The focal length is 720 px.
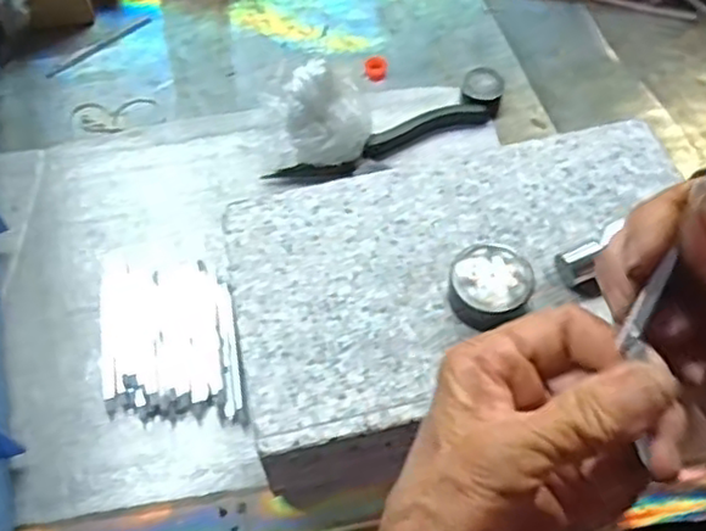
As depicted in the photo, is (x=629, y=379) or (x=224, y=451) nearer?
(x=629, y=379)

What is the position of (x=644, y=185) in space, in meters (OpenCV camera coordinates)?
(0.156, -0.043, 0.386)

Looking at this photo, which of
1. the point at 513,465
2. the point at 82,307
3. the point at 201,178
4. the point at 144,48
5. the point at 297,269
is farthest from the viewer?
the point at 144,48

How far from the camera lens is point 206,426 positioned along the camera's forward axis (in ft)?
1.336

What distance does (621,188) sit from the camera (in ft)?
1.267

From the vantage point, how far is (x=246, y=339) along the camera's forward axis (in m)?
0.349

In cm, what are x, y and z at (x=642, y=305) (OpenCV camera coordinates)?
(8.8, 1.2, 22.1)

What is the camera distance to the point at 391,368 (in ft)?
1.107

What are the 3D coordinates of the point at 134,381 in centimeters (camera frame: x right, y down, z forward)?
(-12.6, 6.7, 41.6)

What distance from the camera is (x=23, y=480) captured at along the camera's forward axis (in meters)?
0.392

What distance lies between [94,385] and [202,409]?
0.216 ft

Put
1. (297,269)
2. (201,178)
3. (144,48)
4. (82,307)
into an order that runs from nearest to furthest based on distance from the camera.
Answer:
(297,269), (82,307), (201,178), (144,48)

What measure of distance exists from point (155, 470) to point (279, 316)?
0.387ft

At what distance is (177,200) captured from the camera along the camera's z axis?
0.486 metres

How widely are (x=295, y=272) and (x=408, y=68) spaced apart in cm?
25.0

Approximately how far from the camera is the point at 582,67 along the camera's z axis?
0.544 m

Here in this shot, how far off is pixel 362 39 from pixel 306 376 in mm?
326

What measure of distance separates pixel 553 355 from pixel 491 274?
0.101 meters

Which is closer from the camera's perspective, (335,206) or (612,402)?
(612,402)

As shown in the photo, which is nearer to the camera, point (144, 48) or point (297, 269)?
point (297, 269)

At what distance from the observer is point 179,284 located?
44.8 centimetres

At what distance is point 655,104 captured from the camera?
517 millimetres

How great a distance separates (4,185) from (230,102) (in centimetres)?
16.9
